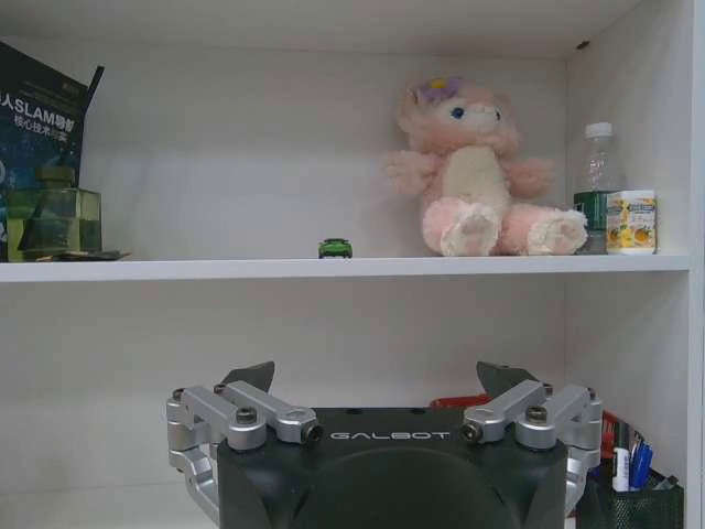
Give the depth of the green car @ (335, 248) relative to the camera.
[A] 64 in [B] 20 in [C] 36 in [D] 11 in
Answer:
[B]
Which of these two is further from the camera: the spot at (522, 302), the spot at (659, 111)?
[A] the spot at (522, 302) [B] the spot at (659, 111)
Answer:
[A]
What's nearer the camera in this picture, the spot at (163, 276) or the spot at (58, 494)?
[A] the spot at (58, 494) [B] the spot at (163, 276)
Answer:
[B]
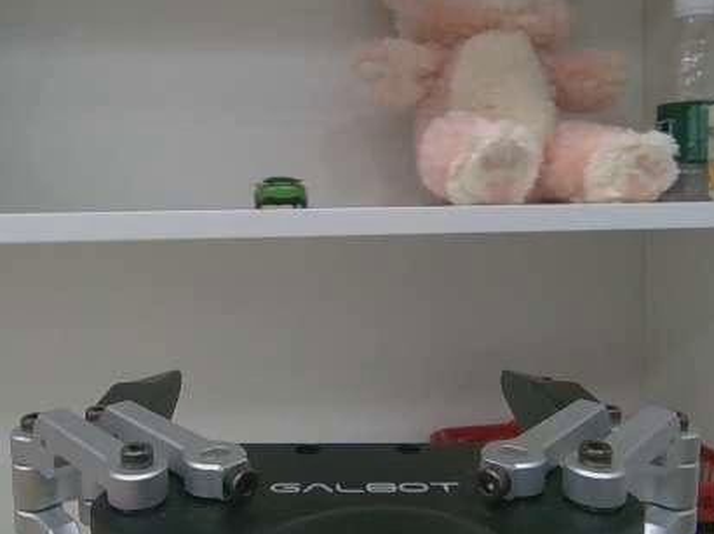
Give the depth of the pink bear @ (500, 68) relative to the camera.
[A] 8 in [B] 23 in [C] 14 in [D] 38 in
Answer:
[B]
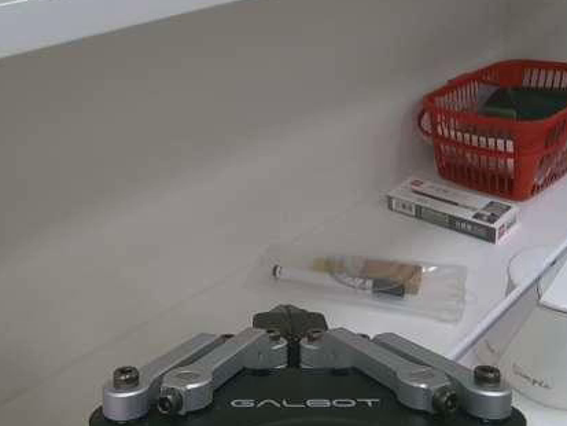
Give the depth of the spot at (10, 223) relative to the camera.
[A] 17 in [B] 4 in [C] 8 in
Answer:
[A]
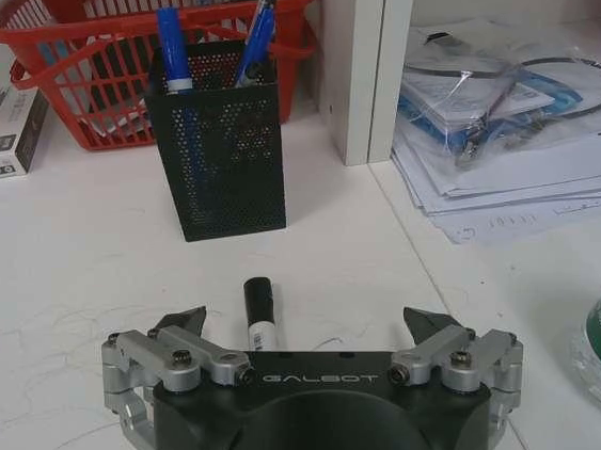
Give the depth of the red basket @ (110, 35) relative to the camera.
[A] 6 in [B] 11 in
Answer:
[B]
